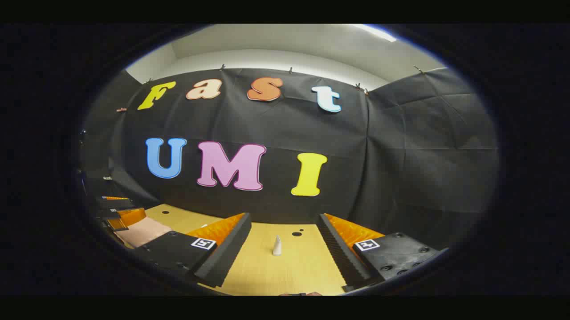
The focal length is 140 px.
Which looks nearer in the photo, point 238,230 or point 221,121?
point 238,230

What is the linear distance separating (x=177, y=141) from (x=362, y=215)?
4.280 ft

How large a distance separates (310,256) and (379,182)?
63.7 centimetres

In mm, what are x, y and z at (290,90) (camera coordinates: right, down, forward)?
(32, -556, 671)

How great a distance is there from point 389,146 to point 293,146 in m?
0.624

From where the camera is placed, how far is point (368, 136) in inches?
30.39

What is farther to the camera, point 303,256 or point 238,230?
point 303,256

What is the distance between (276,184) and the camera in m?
0.737

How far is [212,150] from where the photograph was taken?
2.155 feet

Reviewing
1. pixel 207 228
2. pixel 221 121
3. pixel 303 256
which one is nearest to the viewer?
pixel 207 228

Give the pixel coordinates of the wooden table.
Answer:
[267,271]

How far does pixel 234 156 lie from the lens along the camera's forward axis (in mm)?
681

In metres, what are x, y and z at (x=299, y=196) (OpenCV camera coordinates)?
(0.079, 0.166, 0.765)

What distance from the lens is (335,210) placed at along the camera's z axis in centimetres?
81.3

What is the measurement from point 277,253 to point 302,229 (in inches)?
11.46

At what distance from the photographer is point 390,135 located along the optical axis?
2.042 feet

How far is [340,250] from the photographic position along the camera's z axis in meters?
0.074

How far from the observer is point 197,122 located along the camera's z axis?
61.2cm
